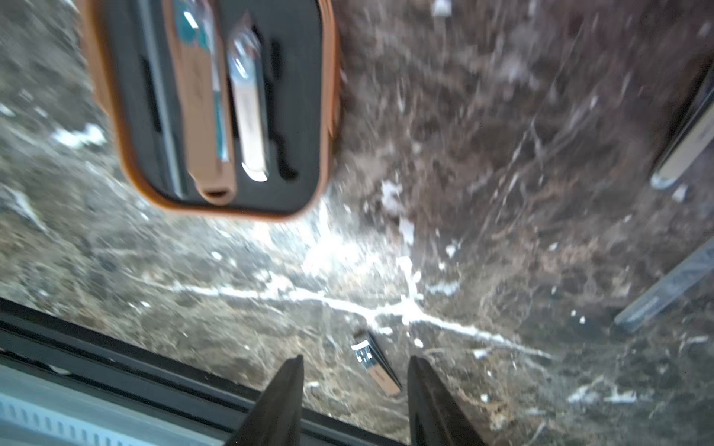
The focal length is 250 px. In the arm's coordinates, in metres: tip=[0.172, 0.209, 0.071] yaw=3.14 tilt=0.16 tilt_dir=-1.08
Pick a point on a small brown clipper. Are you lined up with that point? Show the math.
Small brown clipper: pixel (376, 367)
Spot straight below the gripper: (363, 278)
Error right in the picture: about 0.011 m
Error up in the picture: about -0.065 m
Picture right, in the arm's axes = (cos(yaw), sin(yaw)) = (cos(3.14), sin(3.14)) = (-1.000, 0.002)
Picture up, in the arm's axes = (-sin(yaw), cos(yaw)) = (-0.002, -1.000)
Move = error right * picture right + error up * picture up = 0.011 * (-1.000, 0.002) + (-0.065) * (-0.002, -1.000) = (-0.011, 0.065) m
Goal = tip + move = (0.172, 0.209) + (-0.011, 0.065) = (0.161, 0.274) m
Length of the move = sqrt((-0.011)^2 + 0.065^2) = 0.066 m
Lined up (within 0.02 m)? 0.066 >= 0.02, so no
